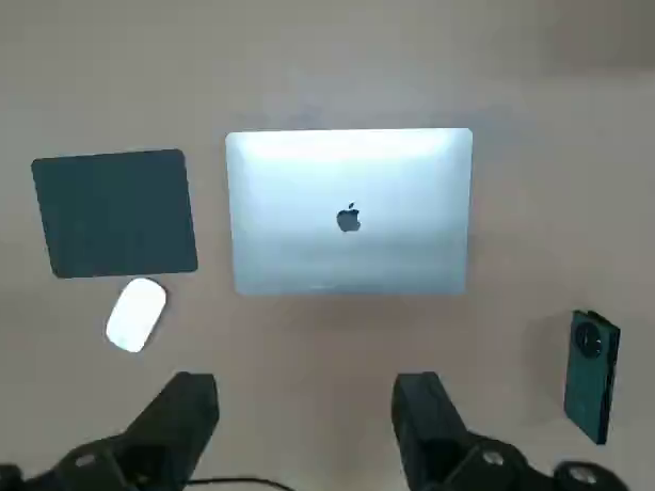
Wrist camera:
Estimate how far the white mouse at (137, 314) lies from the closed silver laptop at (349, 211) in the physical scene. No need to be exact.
The closed silver laptop at (349, 211) and the white mouse at (137, 314) are 0.32 m apart.

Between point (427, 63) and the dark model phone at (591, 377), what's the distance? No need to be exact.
From point (427, 63) to the dark model phone at (591, 377) it is 0.45 m.

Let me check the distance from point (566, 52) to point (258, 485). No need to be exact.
In the real scene, point (566, 52) and point (258, 485) are separated by 0.73 m, point to point.

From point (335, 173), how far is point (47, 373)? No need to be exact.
Straight-line distance, point (335, 173) to point (47, 373): 0.51 m.

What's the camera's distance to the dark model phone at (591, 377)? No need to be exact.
The camera sees the dark model phone at (591, 377) at a depth of 0.52 m.

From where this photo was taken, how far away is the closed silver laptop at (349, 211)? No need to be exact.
The camera's distance to the closed silver laptop at (349, 211) comes out to 0.53 m.

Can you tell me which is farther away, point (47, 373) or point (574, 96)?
Of point (47, 373) and point (574, 96), the one sitting further away is point (47, 373).

